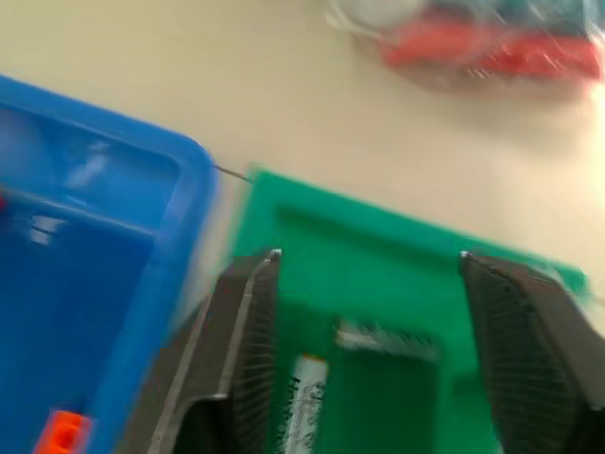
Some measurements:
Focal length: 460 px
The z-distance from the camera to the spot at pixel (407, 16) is 9.5 inches.
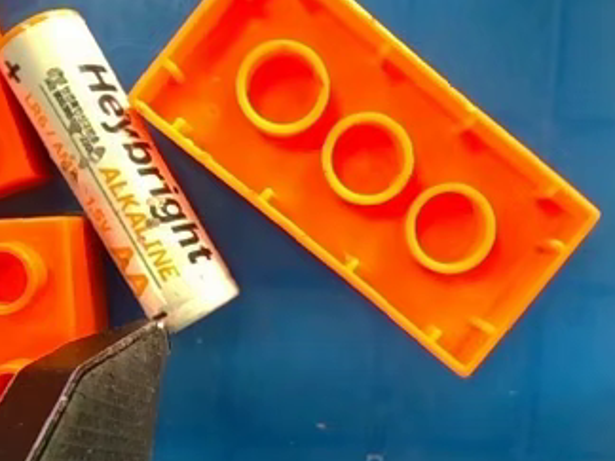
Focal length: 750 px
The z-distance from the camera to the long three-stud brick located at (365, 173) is 4.6 inches.
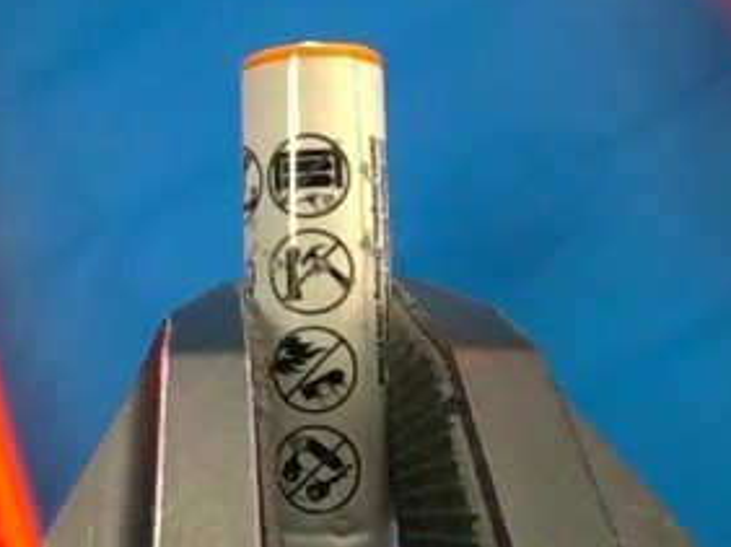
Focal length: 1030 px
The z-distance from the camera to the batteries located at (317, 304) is 3.8 inches.
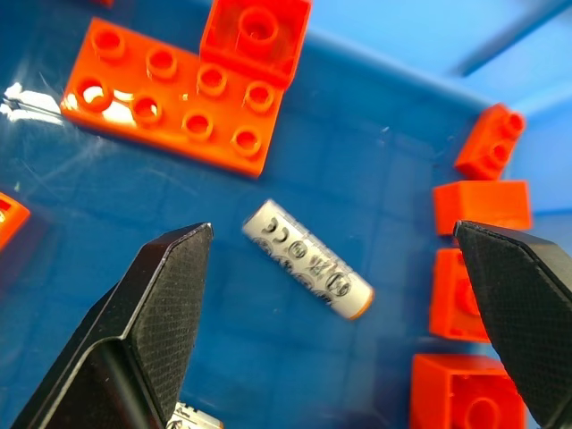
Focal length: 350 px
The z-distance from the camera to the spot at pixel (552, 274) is 2.6 inches.
